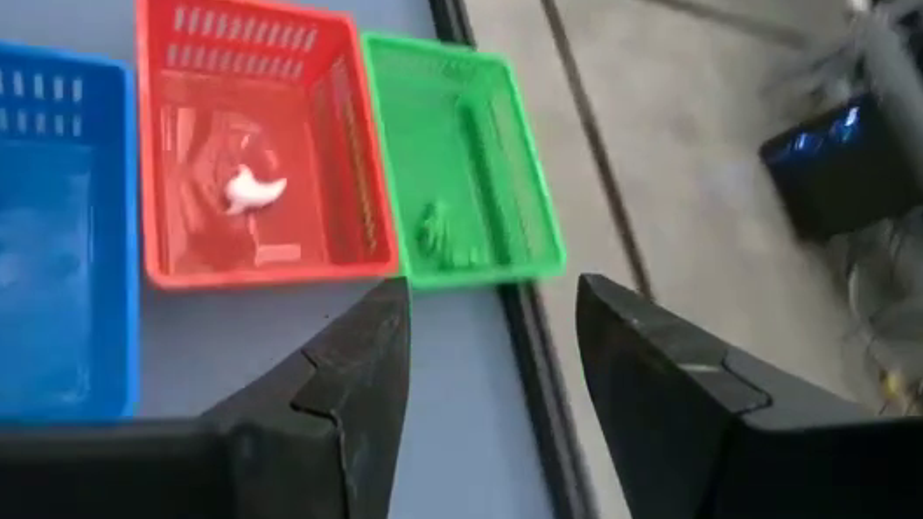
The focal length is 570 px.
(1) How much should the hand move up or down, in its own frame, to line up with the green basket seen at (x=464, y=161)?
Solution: 5.2cm down
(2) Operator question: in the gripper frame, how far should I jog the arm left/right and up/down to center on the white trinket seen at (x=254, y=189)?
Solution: 10.8cm left; 3.9cm down
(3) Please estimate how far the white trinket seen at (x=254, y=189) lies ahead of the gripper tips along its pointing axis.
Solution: roughly 19.2cm
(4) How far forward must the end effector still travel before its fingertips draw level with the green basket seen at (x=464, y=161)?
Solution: roughly 29.5cm
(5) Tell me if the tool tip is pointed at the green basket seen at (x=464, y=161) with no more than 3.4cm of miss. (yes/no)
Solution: no
